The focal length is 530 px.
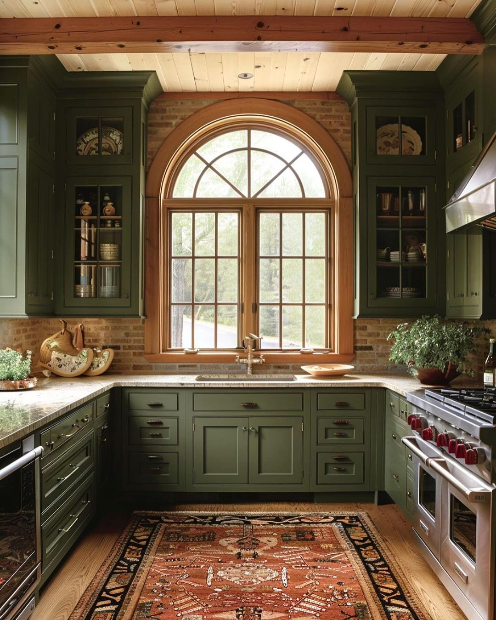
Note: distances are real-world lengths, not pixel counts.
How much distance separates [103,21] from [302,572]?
333cm

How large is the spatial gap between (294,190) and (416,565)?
2.91m

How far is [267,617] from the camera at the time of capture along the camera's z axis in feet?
7.77

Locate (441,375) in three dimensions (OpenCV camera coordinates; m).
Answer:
(1.29, 0.43, 3.51)

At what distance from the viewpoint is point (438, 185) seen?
4.02 meters

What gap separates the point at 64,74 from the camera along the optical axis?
394cm

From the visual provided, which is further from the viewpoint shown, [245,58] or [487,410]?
[245,58]

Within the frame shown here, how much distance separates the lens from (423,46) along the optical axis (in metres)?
3.23

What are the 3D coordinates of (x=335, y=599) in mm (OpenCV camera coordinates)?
(418, 1381, 2516)

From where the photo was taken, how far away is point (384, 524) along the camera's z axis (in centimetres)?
341

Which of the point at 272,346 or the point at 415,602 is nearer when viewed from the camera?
the point at 415,602

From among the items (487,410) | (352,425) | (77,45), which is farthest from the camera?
(352,425)

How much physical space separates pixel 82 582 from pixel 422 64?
3.97 metres

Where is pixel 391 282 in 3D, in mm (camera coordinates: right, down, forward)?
(1111, -210, 4082)

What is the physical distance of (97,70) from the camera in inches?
155

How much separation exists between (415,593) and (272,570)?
2.37ft

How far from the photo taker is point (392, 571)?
9.13ft

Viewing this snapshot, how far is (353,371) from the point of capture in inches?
170

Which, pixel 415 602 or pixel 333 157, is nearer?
pixel 415 602

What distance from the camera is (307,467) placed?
3.75 metres

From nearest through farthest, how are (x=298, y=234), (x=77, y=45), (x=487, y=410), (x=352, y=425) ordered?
(x=487, y=410), (x=77, y=45), (x=352, y=425), (x=298, y=234)

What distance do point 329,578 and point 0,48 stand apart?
3.53 metres

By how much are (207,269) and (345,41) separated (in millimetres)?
2014
